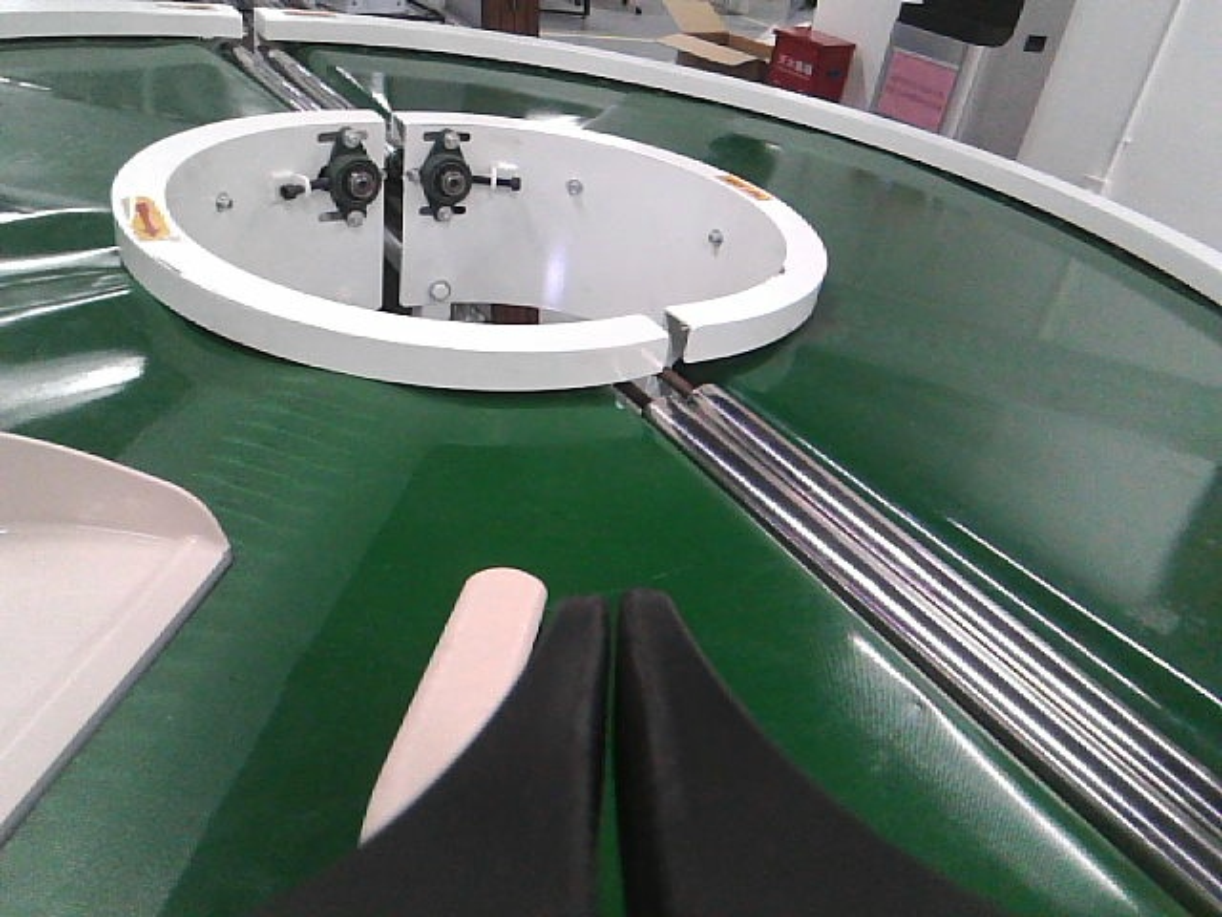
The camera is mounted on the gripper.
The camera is 33.2 cm above the work surface.
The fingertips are 24.5 cm off the work surface.
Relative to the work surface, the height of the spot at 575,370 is 2.2 cm.
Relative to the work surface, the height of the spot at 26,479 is 2.9 cm.
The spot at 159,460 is 0.0 cm above the work surface.
